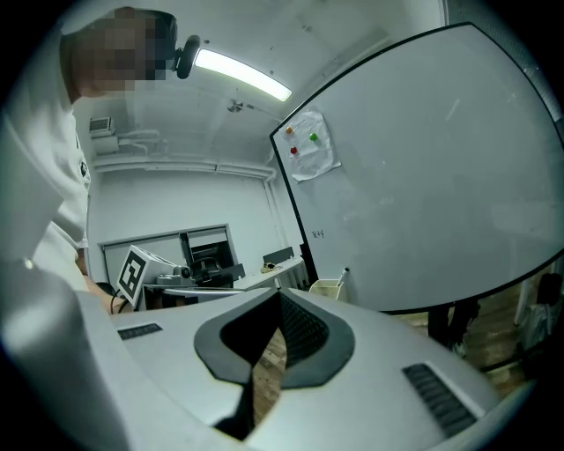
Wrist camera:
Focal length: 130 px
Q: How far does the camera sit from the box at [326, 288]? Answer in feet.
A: 1.5 ft
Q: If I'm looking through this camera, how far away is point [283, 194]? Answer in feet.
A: 10.2 ft
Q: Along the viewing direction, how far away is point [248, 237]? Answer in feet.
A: 8.4 ft
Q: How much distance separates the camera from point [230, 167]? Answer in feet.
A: 7.9 ft
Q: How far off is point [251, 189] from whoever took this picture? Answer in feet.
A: 9.6 ft
